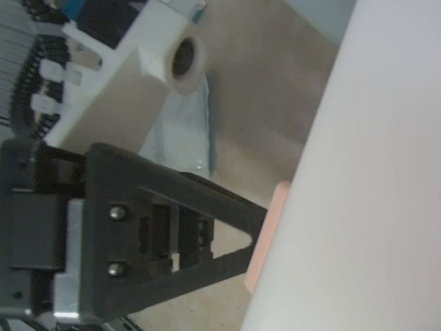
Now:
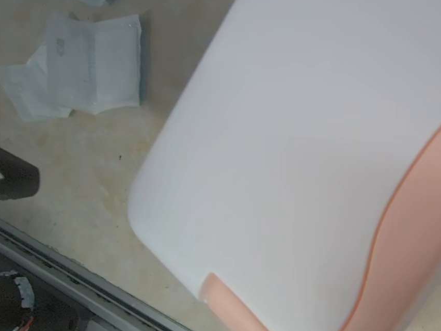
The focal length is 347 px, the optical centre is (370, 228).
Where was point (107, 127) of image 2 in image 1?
hidden
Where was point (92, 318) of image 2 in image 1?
out of view
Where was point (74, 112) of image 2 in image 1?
hidden
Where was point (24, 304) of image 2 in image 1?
out of view
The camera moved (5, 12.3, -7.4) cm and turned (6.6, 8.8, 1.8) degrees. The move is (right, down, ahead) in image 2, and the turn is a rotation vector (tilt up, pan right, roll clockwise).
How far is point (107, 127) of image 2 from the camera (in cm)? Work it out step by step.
Same point in image 1: hidden, so can't triangulate
Depth ≈ 39.4 cm
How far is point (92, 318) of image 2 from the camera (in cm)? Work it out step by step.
Same point in image 1: out of view, so can't triangulate
Depth ≈ 38.4 cm
